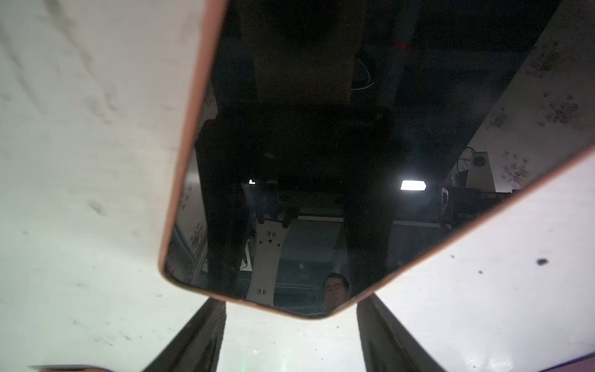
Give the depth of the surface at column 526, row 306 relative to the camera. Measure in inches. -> 4.1 inches
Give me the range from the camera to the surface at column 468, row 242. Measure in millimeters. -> 76 millimeters
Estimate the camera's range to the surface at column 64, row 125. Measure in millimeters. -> 52 millimeters
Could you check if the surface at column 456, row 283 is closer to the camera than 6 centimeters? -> no
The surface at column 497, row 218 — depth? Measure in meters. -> 0.068 meters
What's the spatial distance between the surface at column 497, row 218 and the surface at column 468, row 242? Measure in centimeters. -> 1.3 centimeters
